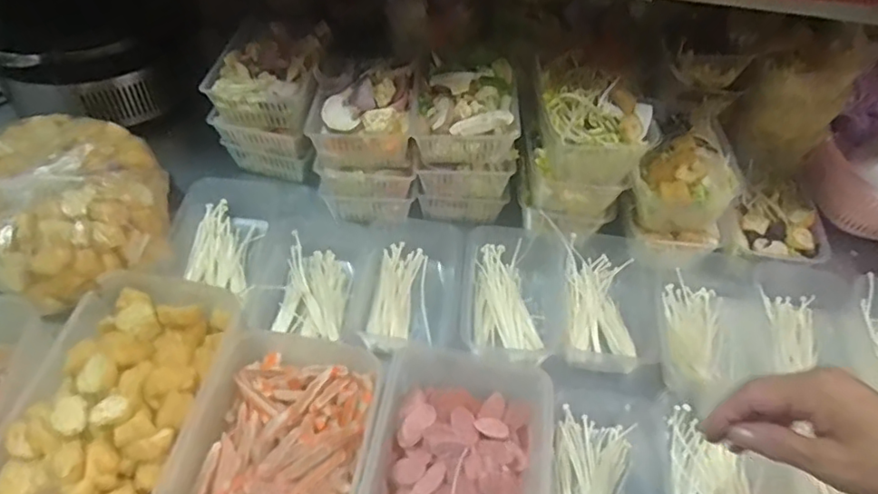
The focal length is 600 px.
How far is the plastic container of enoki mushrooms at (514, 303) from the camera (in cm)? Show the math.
Endpoints: (512, 227), (512, 361)
Physical span: about 15.0 cm
Span in pixels = 361 - 227 = 134 px
Depth = focal length * physical span / span in pixels = 600 * 15.0 / 134 = 67.2 cm
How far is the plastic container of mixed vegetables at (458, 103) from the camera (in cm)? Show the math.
Endpoints: (409, 117), (519, 117)
Physical span: about 12.4 cm
Span in pixels = 519 - 409 = 110 px
Depth = focal length * physical span / span in pixels = 600 * 12.4 / 110 = 67.6 cm
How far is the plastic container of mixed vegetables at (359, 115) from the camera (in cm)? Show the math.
Endpoints: (305, 120), (409, 120)
Physical span: about 11.9 cm
Span in pixels = 409 - 305 = 104 px
Depth = focal length * physical span / span in pixels = 600 * 11.9 / 104 = 68.7 cm
